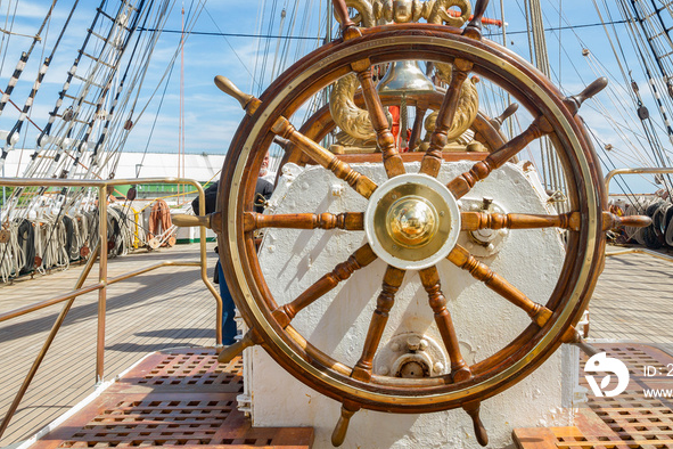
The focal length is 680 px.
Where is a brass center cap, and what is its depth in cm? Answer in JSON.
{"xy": [411, 221], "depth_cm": 241.3}
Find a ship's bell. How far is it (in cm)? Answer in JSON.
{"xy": [404, 80], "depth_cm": 363.6}
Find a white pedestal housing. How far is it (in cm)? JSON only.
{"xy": [409, 317], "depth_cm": 290.7}
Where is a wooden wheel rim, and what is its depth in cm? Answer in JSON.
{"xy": [571, 270], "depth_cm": 253.9}
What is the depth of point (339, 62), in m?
2.549
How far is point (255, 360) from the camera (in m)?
2.939
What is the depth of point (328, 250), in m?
2.911
